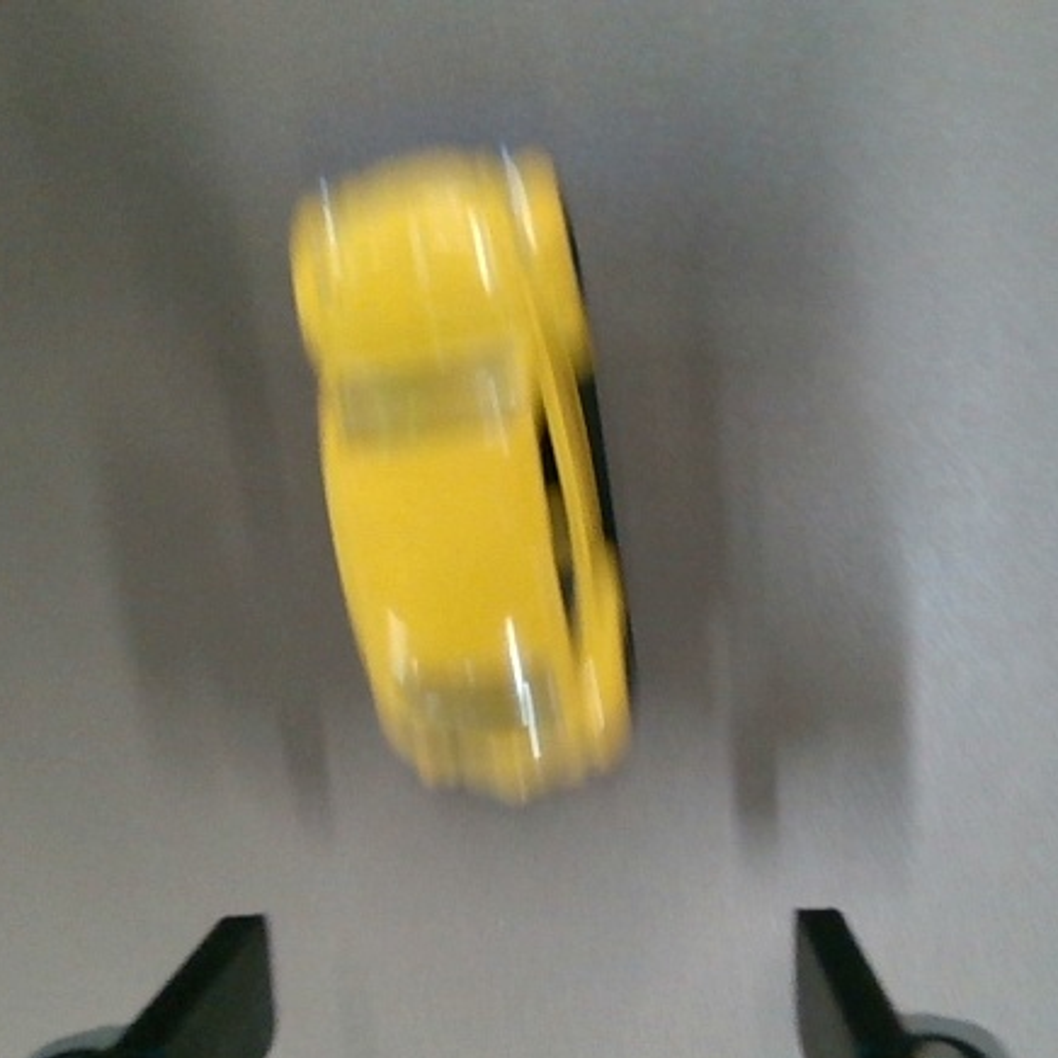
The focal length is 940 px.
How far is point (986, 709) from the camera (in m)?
0.167
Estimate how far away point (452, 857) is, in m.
0.186
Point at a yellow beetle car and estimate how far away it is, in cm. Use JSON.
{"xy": [433, 265], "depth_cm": 12.5}
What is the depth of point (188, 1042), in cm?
11.9
